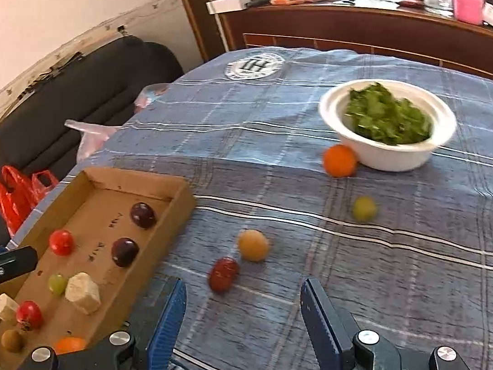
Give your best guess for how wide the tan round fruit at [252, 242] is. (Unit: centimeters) 2.6 cm.
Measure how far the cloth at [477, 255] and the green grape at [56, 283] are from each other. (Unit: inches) 16.1 in.
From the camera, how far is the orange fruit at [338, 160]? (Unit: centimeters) 25.7 cm.
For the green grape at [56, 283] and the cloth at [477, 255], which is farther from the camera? The green grape.
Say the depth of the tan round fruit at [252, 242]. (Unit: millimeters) 226 mm.
